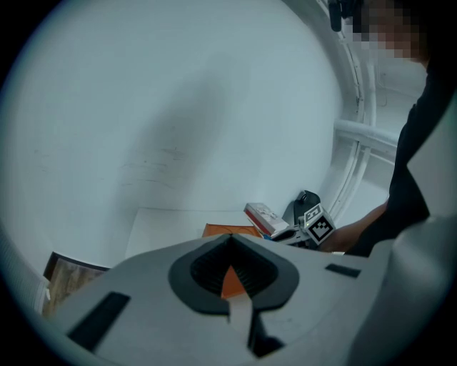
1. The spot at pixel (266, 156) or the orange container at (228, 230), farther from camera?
That's the spot at pixel (266, 156).
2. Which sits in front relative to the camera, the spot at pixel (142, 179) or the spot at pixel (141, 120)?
The spot at pixel (141, 120), by the look of it.
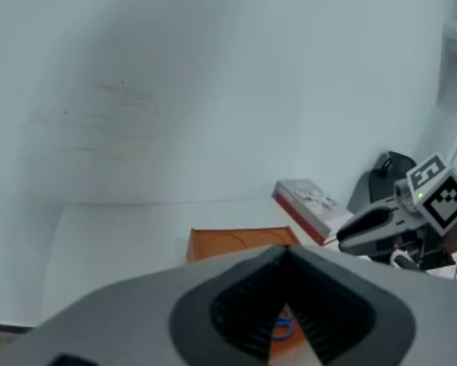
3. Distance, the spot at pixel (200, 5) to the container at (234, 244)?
Estimated: 20.2 inches.
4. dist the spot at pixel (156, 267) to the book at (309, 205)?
I'd say 18.1 inches.
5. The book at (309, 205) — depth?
The camera is 24.3 inches from the book at (309, 205).
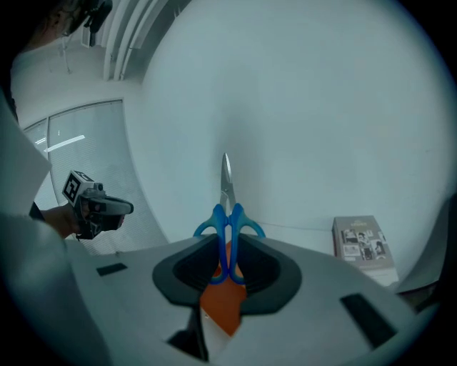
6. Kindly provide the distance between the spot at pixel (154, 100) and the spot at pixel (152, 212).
About 50.7 inches.
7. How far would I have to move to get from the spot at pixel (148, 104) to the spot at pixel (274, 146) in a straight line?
Somewhere around 56.2 inches.
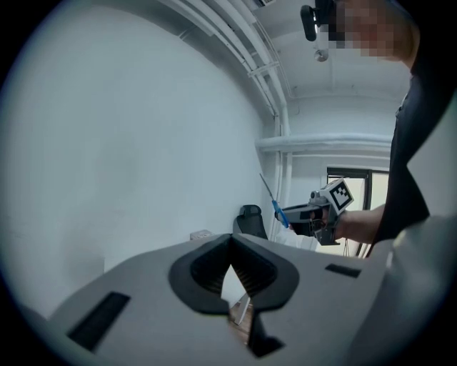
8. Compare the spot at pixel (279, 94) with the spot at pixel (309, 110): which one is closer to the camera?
Pretty sure it's the spot at pixel (279, 94).
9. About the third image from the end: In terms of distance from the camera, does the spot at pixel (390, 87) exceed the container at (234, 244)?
Yep.
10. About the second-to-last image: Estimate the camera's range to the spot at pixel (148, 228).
That's 45.1 inches.
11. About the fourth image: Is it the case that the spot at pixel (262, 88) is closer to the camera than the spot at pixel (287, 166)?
Yep.
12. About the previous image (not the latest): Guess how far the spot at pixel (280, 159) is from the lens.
The spot at pixel (280, 159) sits about 14.9 inches away.
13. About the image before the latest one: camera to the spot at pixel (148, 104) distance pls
It's 35.5 inches away.
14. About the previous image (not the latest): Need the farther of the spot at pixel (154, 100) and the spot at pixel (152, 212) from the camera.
The farther one is the spot at pixel (152, 212).
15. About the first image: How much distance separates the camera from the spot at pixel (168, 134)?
I'd estimate 14.8 inches.
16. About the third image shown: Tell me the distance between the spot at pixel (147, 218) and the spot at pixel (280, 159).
~60.6 inches
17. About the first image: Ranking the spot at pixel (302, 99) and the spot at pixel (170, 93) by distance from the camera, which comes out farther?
The spot at pixel (302, 99), it's more distant.
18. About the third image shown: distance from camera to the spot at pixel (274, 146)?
14.8 inches, roughly.
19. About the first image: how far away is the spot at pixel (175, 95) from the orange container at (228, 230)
Approximately 23.1 inches.
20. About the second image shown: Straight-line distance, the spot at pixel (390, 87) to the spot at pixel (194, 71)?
Just about 35.3 inches.
